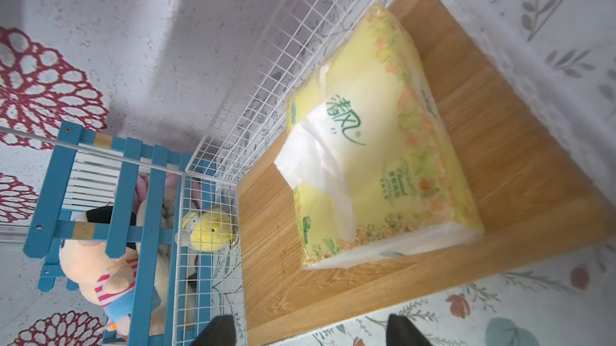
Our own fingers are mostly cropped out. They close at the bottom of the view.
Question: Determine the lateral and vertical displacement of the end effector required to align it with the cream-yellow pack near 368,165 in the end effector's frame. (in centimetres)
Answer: It's 3 centimetres right and 4 centimetres up.

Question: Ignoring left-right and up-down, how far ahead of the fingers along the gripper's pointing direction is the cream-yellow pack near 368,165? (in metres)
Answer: 0.05 metres from the fingertips.

